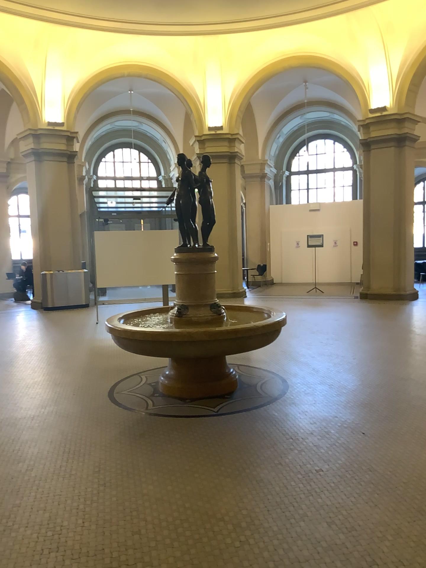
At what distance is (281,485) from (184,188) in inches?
120

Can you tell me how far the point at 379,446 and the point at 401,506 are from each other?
80 centimetres

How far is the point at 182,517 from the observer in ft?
8.85

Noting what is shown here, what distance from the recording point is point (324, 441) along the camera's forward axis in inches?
144

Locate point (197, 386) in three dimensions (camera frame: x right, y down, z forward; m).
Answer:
(-0.15, 1.12, 4.85)

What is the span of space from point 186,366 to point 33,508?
226 cm

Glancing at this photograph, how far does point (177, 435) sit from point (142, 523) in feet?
3.98

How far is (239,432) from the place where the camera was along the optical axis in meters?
3.87

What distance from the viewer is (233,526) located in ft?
8.54

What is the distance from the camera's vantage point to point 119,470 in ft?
10.7

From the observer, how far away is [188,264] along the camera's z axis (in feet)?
16.2

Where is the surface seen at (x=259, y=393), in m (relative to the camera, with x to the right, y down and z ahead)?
(0.49, 1.18, 4.84)

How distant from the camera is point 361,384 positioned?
4891mm

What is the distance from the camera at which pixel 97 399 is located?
15.6ft

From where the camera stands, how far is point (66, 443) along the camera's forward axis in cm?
371

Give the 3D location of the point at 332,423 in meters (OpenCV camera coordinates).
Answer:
(1.02, 1.23, 3.98)
